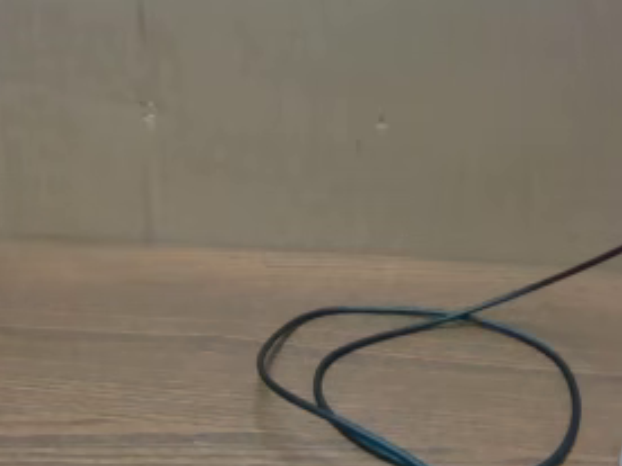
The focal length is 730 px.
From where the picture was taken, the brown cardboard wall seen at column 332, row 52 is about 22.9 in away.
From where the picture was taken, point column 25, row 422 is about 15.9 in away.
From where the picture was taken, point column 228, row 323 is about 20.4 in away.
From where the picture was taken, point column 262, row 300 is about 21.7 in away.
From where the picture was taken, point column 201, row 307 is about 21.2 in away.
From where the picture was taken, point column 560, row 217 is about 24.2 in away.
